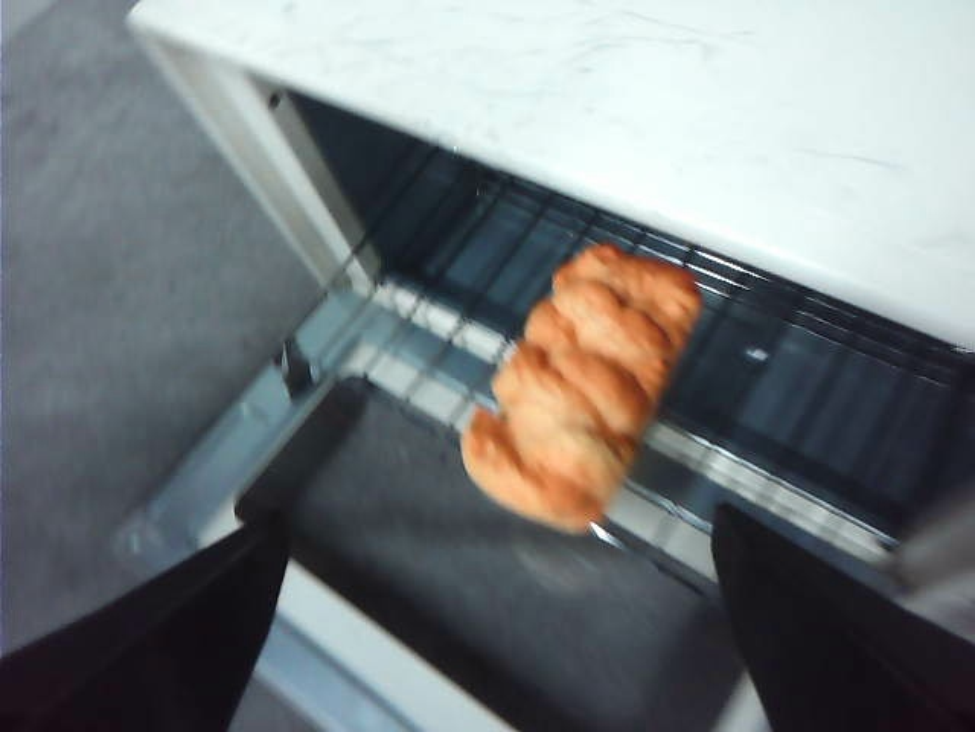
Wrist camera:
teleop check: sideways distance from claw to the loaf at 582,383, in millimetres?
26 to the right

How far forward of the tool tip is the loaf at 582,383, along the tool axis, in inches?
4.0

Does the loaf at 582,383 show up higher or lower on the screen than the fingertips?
higher

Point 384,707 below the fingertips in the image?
yes

